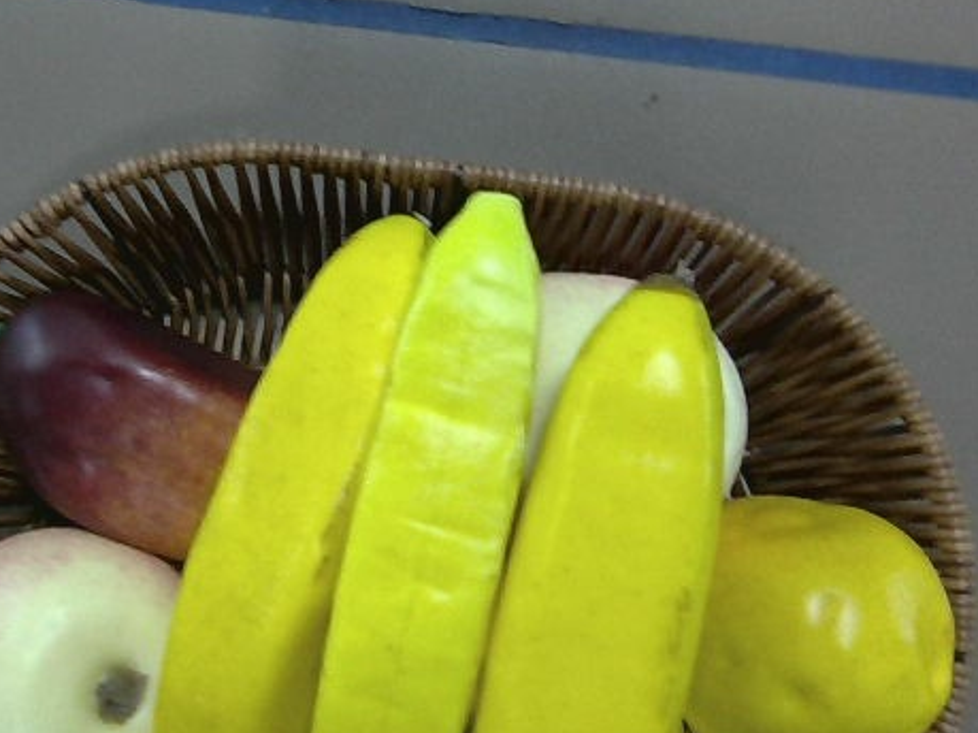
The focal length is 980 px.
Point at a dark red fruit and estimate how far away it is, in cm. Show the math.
Position in the image: (118, 420)
Opposite edges: (64, 515), (144, 318)
Size in pixels = sqrt((144 - 64)^2 + (515 - 318)^2) = 213 px
Physical size: about 5.9 cm
Distance from the camera = focal length * physical size / size in pixels = 980 * 5.9 / 213 = 27.1 cm
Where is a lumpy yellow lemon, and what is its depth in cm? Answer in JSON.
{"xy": [819, 653], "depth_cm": 22.5}
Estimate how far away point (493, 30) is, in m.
0.323
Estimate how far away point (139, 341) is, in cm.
27.4
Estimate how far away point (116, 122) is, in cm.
33.1
